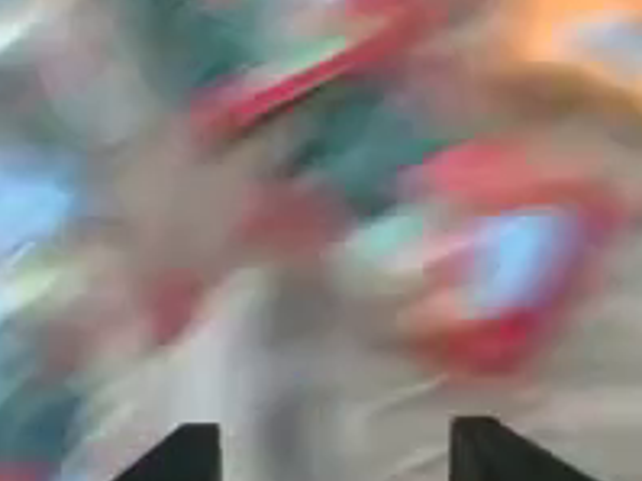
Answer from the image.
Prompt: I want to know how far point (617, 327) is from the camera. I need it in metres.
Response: 0.260 metres

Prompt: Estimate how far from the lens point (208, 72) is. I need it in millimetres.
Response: 257 millimetres

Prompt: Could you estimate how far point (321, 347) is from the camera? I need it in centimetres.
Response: 23.9 centimetres

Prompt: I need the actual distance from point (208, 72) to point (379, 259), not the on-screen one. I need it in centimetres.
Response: 6.2 centimetres

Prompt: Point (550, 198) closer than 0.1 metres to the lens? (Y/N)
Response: N

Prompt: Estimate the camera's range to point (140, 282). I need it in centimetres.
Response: 23.1 centimetres

